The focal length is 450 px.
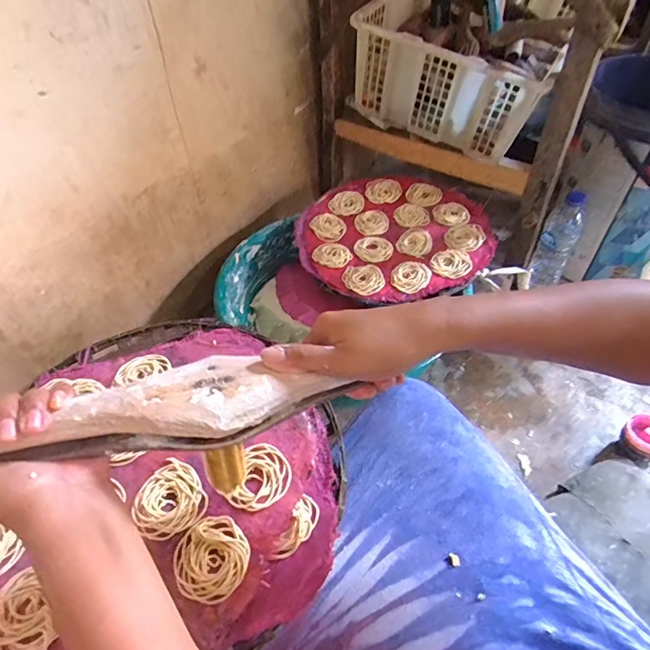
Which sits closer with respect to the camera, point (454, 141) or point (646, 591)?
point (646, 591)

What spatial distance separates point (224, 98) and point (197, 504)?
2.162 feet

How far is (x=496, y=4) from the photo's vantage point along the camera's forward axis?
0.837 meters

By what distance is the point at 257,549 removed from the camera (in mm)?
403

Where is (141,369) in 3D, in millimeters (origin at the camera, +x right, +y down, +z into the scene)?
(-222, 54, 544)

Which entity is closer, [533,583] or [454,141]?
[533,583]

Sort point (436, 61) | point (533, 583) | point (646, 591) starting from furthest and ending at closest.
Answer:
point (436, 61)
point (646, 591)
point (533, 583)

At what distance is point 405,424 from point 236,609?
0.264m

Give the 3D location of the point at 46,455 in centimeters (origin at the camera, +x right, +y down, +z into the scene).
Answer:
(-18.4, 8.6, 29.6)

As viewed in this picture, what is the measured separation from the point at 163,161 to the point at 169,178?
29 mm

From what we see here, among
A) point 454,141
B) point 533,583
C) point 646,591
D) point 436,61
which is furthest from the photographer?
point 454,141

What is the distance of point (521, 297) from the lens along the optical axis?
1.099ft

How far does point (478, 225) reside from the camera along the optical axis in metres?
0.823

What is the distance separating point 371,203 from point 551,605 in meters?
0.710

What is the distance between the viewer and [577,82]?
0.665 metres

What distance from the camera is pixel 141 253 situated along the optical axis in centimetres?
75.4

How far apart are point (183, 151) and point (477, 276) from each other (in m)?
0.529

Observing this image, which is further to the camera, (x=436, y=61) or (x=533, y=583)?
(x=436, y=61)

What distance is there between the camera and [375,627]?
1.354ft

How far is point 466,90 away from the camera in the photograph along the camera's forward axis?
2.426 feet

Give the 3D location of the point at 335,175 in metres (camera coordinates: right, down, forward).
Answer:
(0.026, -0.351, 1.058)

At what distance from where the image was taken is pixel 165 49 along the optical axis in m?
0.647

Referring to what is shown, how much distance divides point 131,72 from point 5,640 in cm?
65.7
